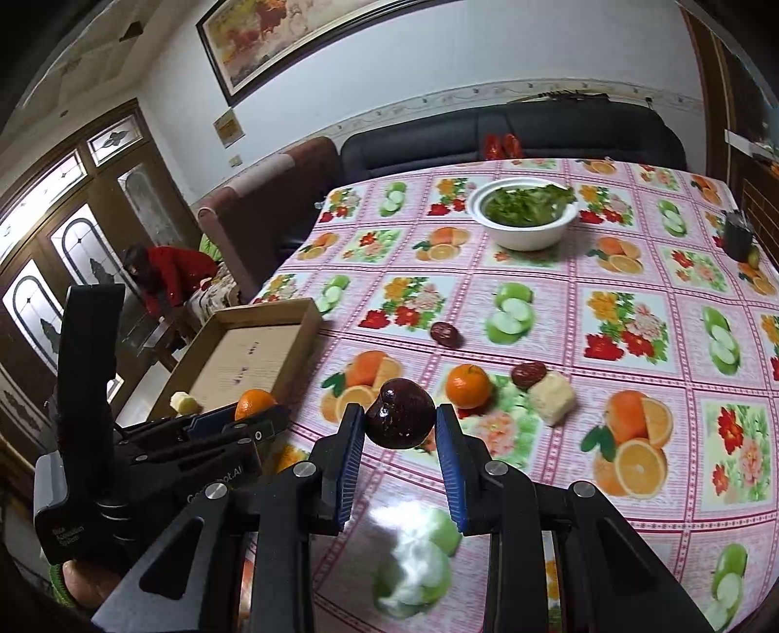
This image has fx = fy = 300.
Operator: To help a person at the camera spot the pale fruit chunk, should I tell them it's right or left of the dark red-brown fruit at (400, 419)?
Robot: Right
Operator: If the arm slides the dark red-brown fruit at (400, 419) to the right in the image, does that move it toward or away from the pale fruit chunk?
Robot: Toward
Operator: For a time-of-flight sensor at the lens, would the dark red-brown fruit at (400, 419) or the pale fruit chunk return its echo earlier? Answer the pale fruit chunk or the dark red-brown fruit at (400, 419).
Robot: The dark red-brown fruit
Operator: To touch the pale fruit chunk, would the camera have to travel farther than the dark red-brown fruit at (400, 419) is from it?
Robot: Yes
